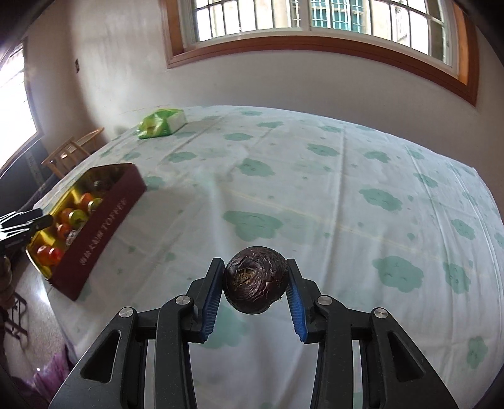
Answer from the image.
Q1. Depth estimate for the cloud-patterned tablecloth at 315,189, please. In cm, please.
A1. approximately 26.6 centimetres

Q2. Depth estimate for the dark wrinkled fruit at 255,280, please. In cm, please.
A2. approximately 9.6 centimetres

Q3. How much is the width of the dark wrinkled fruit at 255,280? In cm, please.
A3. approximately 4.0 centimetres

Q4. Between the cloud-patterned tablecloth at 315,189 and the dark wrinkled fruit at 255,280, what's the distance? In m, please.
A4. approximately 0.203 metres

